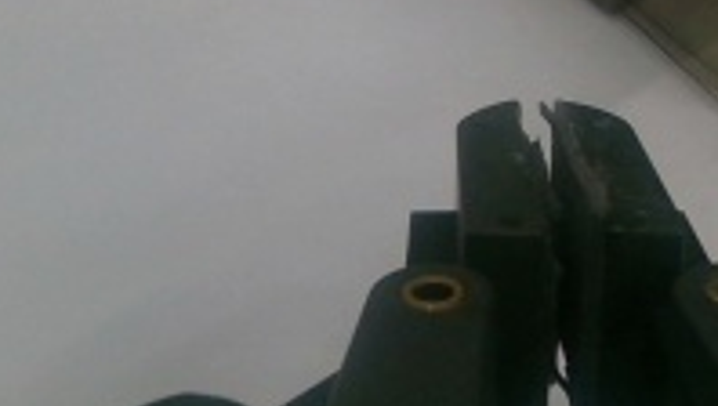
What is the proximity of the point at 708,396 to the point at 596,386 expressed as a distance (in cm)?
1.9

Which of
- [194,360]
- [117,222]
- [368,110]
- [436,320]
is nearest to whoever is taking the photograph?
[436,320]

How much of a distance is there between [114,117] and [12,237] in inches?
1.73

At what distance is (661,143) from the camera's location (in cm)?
22.6

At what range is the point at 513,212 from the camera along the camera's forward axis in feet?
0.27

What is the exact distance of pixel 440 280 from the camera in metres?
0.08

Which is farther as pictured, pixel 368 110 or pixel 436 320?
pixel 368 110

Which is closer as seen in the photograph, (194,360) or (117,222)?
(194,360)

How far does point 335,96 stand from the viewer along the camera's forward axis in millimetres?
239

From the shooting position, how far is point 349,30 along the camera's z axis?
0.836 feet

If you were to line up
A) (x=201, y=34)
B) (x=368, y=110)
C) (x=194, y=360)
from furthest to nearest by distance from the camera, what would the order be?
(x=201, y=34) → (x=368, y=110) → (x=194, y=360)

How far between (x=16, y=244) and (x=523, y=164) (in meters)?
0.16

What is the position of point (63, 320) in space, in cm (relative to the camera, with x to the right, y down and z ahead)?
(-6.9, 2.8, 19.9)

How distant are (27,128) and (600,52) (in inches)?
6.85

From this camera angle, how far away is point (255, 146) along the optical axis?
0.23m

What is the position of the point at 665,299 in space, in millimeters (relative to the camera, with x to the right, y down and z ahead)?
(31, 10, 76)

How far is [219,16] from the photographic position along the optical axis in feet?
0.85

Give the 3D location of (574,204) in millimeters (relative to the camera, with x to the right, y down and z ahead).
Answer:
(24, 0, 86)

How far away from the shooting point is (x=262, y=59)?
24.8 cm

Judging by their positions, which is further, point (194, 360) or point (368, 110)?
point (368, 110)

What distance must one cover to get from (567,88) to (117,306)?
0.14 meters

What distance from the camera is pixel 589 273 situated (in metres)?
0.08
